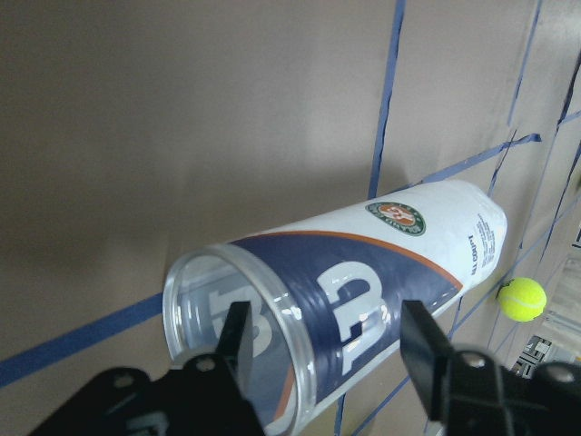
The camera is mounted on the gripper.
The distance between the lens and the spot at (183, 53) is 0.143 metres.
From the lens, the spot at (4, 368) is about 0.133 metres away.
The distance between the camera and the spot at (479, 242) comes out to 0.231 metres.
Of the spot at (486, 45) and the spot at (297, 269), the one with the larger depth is the spot at (486, 45).
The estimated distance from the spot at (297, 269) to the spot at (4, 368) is 0.098 metres.
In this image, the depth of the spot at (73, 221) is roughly 0.134 metres.
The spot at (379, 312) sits 0.157 metres from the camera.
